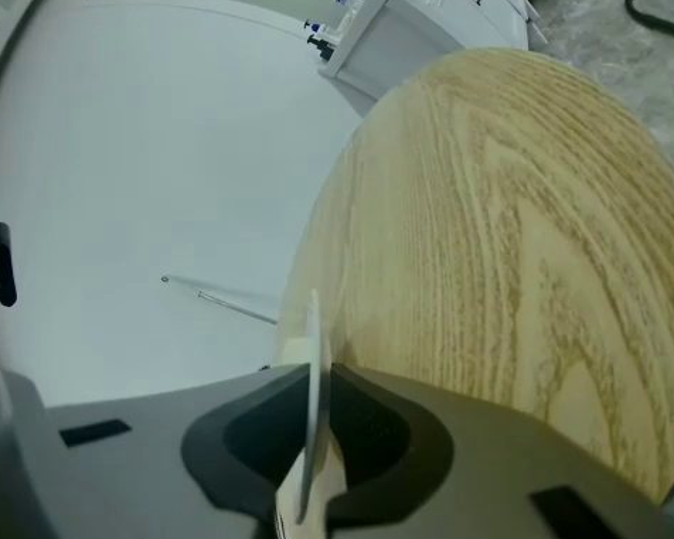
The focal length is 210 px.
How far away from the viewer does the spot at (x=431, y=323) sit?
approximately 4 inches

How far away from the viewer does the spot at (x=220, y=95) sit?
approximately 24 inches

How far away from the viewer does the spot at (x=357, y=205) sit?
approximately 9 inches

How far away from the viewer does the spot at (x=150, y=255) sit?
approximately 27 inches

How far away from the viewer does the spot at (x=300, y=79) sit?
approximately 27 inches

